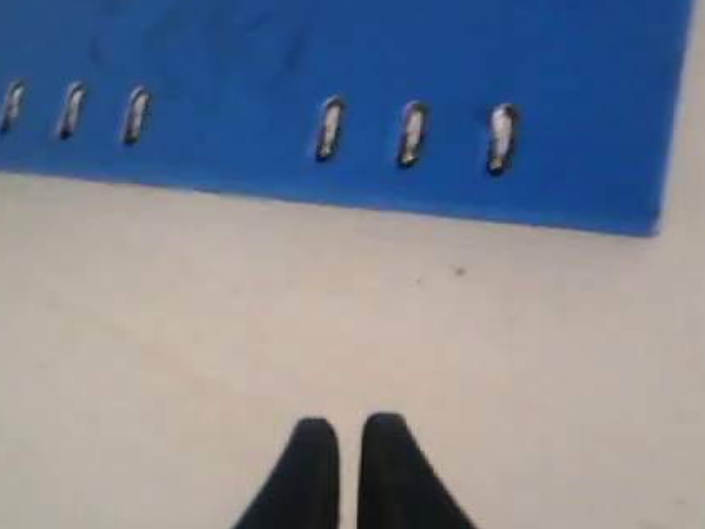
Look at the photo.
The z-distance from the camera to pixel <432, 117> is 0.172 m.
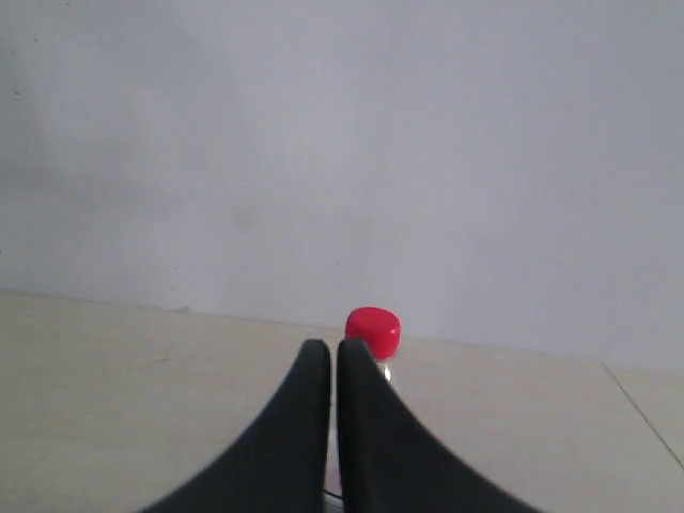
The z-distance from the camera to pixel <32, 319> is 0.711 m.
